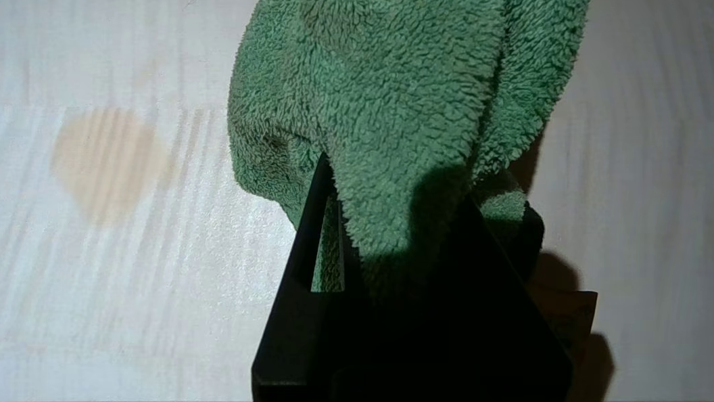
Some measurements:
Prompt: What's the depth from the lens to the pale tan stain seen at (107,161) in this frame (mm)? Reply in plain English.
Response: Seen from the camera, the pale tan stain seen at (107,161) lies at a depth of 246 mm.

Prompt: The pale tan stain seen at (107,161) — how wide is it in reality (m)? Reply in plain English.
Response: The real-world width of the pale tan stain seen at (107,161) is close to 0.060 m.

